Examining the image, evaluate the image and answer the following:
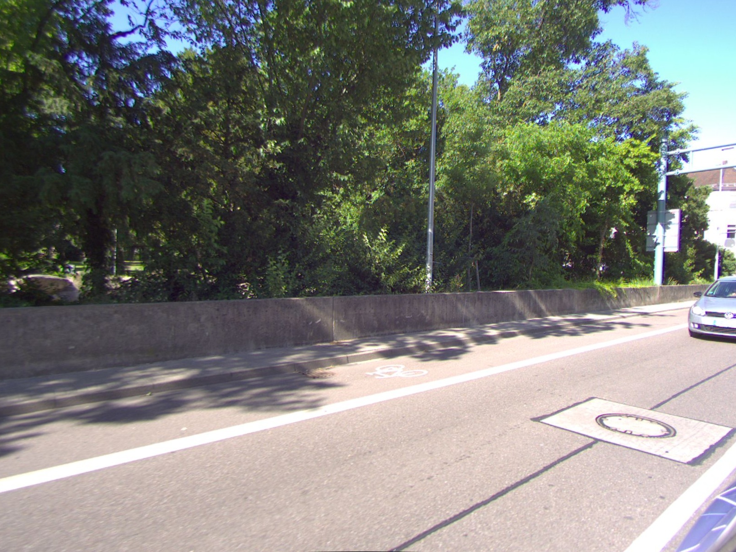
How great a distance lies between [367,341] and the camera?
28.3ft

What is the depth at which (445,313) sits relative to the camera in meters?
10.6

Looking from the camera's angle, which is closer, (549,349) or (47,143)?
(47,143)

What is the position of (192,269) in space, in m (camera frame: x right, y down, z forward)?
(-3.23, -0.11, 8.41)

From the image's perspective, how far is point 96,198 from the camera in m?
7.56

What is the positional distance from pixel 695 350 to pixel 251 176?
9623 mm

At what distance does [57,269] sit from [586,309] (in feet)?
48.1

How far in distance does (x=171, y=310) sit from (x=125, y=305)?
605mm

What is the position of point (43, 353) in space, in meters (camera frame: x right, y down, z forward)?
(-4.03, 0.93, 5.64)

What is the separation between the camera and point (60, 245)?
813 centimetres

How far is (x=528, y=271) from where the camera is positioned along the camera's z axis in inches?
678

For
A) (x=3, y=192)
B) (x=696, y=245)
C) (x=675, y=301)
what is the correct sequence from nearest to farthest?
(x=3, y=192)
(x=675, y=301)
(x=696, y=245)

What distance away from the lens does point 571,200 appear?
18.3 m

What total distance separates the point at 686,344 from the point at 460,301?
467 centimetres

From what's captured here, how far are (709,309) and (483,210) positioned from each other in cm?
945

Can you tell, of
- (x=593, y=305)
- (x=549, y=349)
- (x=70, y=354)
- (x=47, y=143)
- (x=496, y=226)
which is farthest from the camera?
(x=496, y=226)

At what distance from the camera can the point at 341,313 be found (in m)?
8.63

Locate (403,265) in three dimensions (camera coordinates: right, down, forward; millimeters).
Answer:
(893, -257, 11495)

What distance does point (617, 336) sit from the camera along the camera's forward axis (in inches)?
416

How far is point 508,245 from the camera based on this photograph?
56.5 feet

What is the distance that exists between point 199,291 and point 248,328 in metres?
1.27

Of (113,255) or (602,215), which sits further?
(602,215)

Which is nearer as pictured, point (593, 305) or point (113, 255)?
point (113, 255)
